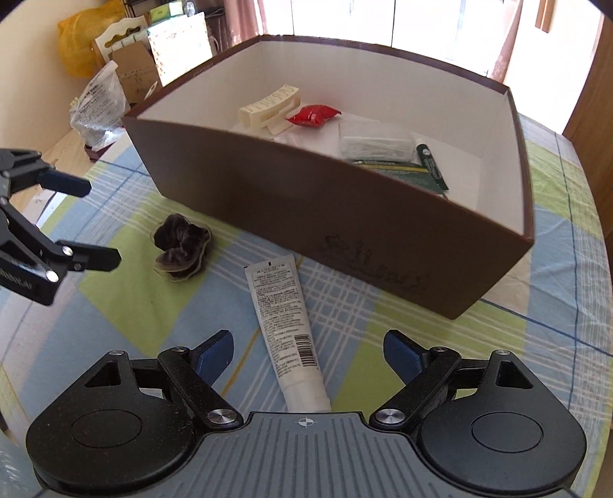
[INFO] the point at (336, 400) camera depth: 0.190 metres
[INFO] the point at (222, 294) camera depth: 0.239 metres
[INFO] the point at (315, 159) camera depth: 0.150 metres
